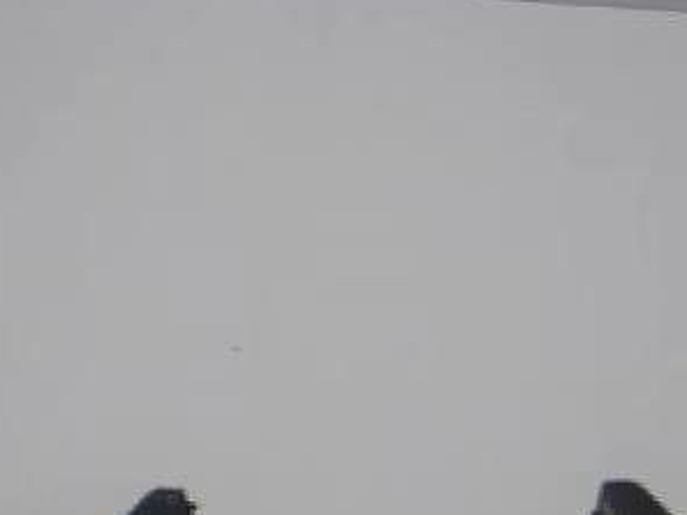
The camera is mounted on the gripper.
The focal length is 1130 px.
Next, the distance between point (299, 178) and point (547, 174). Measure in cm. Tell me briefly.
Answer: approx 13.0 centimetres
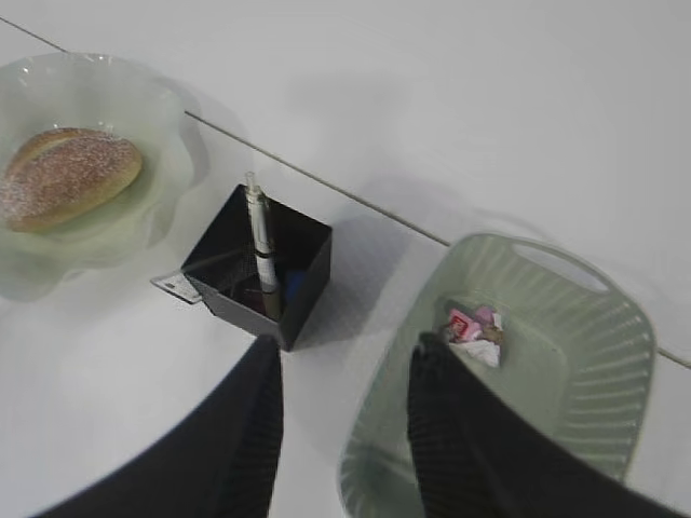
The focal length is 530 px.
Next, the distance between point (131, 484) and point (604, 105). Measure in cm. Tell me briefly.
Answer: approx 55.5 centimetres
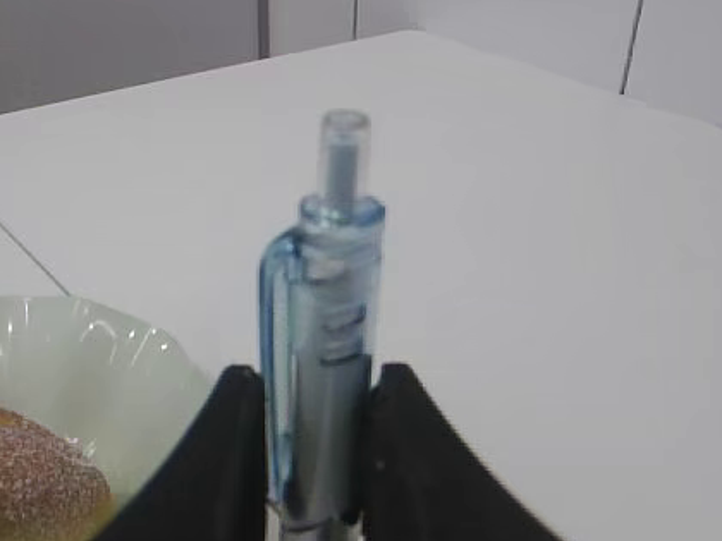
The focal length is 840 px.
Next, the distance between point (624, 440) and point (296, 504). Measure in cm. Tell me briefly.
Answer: approx 34.6 centimetres
